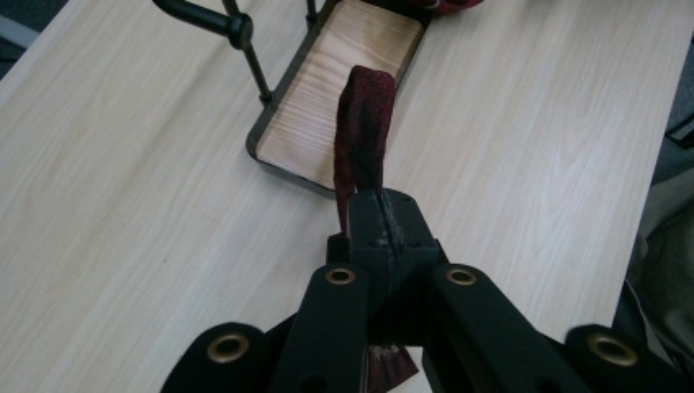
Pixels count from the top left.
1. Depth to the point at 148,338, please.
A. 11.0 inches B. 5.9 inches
A
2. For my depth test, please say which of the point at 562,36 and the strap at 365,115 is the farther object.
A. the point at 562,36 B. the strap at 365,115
A
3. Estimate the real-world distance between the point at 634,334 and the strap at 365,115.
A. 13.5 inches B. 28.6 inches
A
